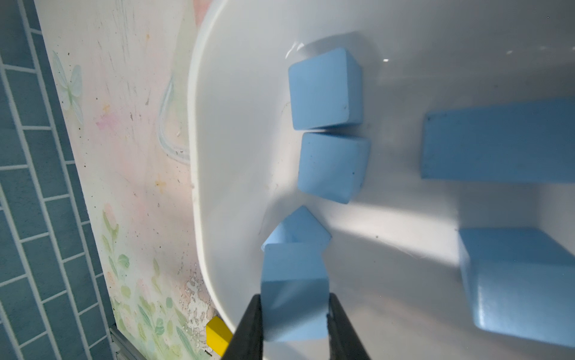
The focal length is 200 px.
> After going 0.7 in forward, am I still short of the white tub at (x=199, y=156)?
Yes
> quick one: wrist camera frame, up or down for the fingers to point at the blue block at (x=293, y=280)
Up
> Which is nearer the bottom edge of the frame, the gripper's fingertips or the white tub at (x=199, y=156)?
The gripper's fingertips
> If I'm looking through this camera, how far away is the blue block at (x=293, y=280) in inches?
3.2 in
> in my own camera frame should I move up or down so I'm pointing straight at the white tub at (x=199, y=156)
Up
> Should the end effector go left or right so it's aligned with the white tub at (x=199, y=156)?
Left
